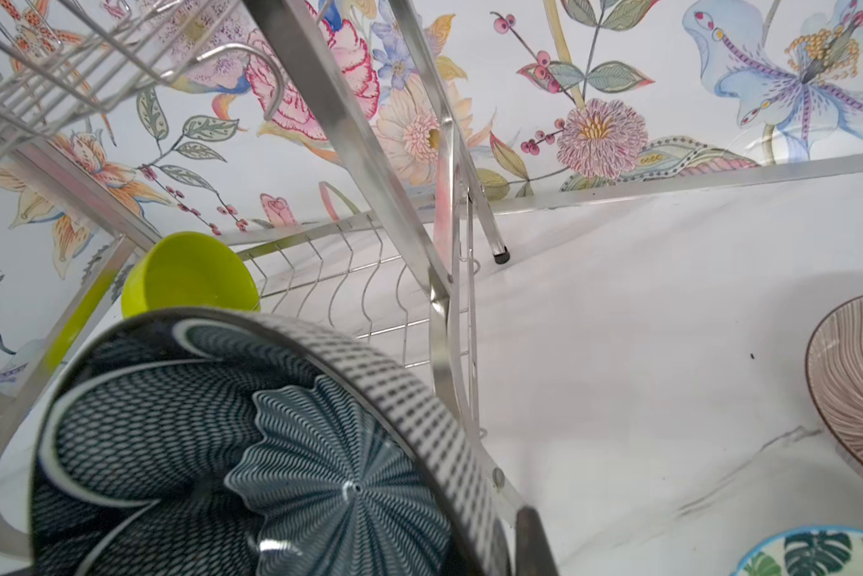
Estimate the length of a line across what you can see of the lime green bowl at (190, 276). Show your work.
Real span: about 10.2 cm
Edge pixels: (128, 276), (248, 269)
Span in pixels = sqrt((248 - 128)^2 + (276 - 269)^2) = 120 px
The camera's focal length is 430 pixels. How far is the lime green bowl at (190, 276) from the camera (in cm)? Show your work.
Depth = focal length * real span / span in pixels = 430 * 10.2 / 120 = 36.5 cm
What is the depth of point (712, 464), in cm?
27.3
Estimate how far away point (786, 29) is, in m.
0.349
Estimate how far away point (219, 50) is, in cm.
44.0
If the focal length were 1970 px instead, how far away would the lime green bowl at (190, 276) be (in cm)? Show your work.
Depth = focal length * real span / span in pixels = 1970 * 10.2 / 120 = 167.4 cm
